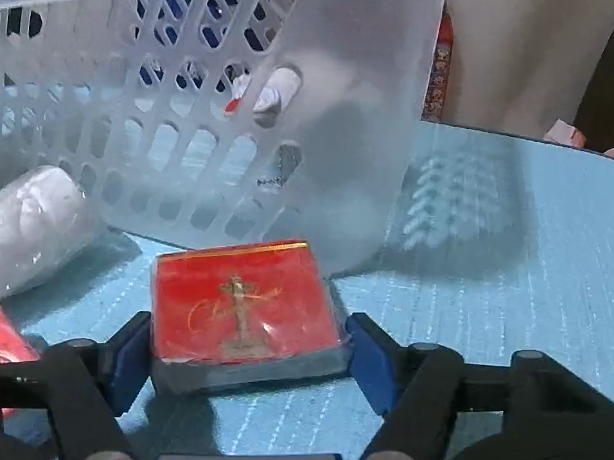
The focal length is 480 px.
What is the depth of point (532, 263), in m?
0.188
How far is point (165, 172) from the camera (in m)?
0.184
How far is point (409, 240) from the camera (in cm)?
20.5
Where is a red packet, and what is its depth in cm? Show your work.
Pixel: (238, 315)
Edges: (153, 325), (329, 306)
Size in pixels = sqrt((329 - 153)**2 + (325 - 306)**2) = 177 px
Physical size ~ 5.0 cm
Distance = focal length * physical size / size in pixels = 480 * 5.0 / 177 = 13.6 cm
